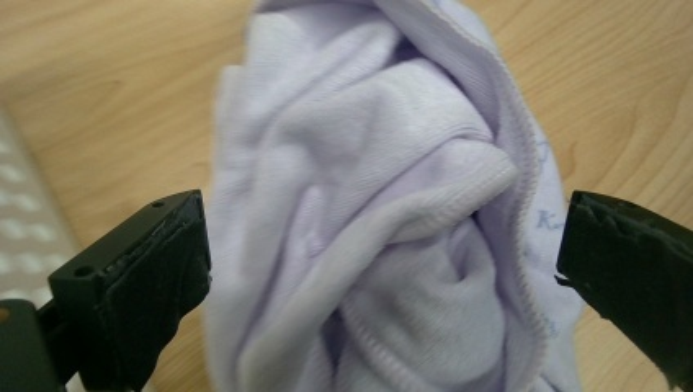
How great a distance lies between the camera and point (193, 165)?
7.11 inches

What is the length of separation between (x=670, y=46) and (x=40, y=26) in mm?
371

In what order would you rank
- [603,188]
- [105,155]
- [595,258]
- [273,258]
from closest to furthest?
[595,258]
[273,258]
[105,155]
[603,188]

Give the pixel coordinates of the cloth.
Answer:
(384, 221)

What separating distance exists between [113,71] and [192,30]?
0.151 ft

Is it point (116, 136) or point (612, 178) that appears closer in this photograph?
point (116, 136)

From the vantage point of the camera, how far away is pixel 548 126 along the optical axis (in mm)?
207

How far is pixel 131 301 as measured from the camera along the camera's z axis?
0.201 ft

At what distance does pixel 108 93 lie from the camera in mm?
182

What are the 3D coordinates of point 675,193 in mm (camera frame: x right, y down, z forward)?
(196, -2, 209)

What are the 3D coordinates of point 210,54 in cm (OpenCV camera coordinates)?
(-7.4, -7.7, 19.2)

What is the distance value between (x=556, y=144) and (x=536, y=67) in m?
0.049

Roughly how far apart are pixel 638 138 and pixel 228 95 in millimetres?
240

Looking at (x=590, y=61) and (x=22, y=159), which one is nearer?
(x=22, y=159)

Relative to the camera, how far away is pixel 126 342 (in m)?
0.060

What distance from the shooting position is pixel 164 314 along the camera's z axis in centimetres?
7.1

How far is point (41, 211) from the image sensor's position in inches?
6.00

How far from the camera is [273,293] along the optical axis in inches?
6.11
